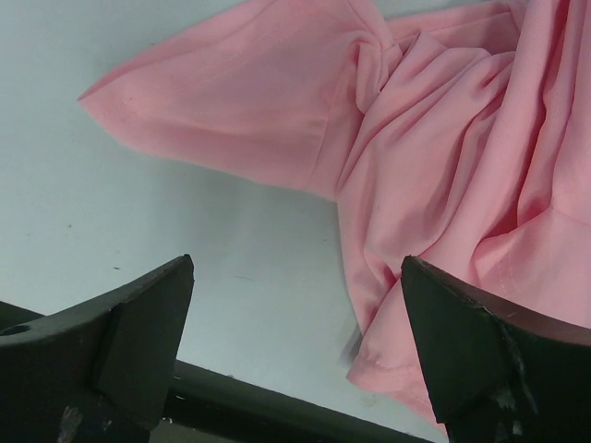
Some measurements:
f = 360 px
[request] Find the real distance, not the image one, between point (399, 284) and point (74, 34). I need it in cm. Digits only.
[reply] 21.7
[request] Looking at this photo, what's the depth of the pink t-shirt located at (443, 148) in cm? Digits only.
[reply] 17.4
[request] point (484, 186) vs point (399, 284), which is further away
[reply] point (399, 284)
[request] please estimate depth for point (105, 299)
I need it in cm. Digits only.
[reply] 9.7
